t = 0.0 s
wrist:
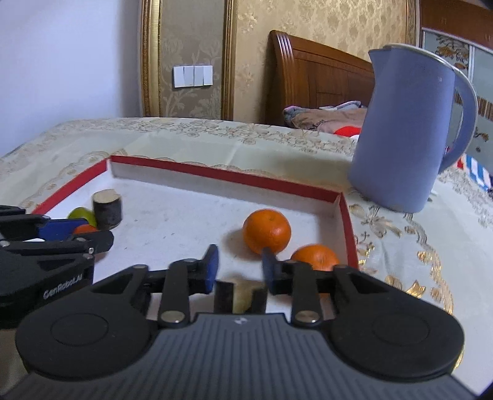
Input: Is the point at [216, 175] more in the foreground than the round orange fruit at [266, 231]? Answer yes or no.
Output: no
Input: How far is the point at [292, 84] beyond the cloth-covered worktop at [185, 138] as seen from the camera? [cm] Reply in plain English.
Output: About 59.5 centimeters further away.
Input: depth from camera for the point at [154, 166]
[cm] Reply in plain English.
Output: I'd estimate 28.3 centimeters.
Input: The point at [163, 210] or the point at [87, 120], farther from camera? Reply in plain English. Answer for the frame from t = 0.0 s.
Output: the point at [87, 120]
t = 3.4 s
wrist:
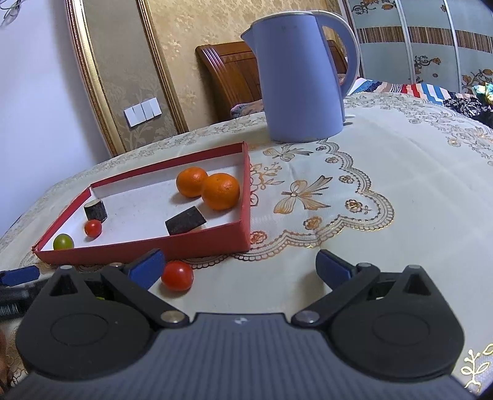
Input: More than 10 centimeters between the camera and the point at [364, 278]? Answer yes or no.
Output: no
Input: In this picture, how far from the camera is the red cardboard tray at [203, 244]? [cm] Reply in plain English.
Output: Estimated at 18.8 centimeters.
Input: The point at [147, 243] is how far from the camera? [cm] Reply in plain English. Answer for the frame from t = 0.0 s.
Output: The camera is 20.6 centimeters from the point at [147, 243].
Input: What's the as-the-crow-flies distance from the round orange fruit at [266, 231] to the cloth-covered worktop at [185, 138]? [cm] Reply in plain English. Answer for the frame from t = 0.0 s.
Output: Straight line: 31.6 centimeters.
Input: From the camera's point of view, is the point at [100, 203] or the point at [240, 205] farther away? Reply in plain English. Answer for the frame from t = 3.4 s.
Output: My answer is the point at [100, 203].
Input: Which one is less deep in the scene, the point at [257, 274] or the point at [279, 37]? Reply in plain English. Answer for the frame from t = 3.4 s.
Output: The point at [257, 274] is closer to the camera.
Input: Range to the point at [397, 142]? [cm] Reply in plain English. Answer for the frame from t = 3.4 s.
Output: 28.7 centimeters.
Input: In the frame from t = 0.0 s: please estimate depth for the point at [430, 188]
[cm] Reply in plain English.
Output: About 25.7 centimeters from the camera.
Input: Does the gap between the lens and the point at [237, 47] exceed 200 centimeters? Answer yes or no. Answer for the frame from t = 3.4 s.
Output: no
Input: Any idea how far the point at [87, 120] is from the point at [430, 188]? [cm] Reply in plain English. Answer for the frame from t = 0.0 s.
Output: Looks like 90.1 centimeters.
